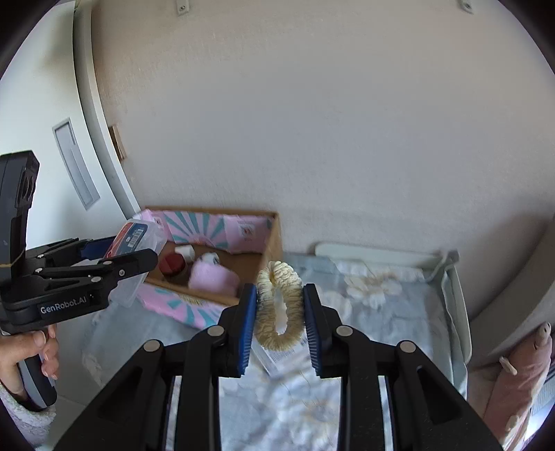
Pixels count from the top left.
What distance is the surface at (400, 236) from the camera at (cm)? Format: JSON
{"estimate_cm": 30.0}
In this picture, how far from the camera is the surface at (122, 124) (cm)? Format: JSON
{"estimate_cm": 29.3}
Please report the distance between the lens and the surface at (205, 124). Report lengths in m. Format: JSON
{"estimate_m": 0.271}
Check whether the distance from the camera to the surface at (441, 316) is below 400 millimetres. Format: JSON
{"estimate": true}
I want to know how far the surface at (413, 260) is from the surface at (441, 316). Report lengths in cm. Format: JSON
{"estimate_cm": 11.4}
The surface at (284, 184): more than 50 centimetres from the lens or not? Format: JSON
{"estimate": false}
